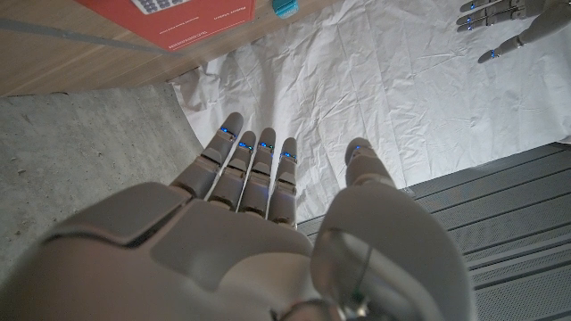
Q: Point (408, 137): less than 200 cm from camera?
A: Yes
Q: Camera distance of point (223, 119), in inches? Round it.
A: 34 in
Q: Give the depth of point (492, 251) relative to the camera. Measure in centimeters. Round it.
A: 128 cm
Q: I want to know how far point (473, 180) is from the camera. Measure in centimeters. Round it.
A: 180 cm
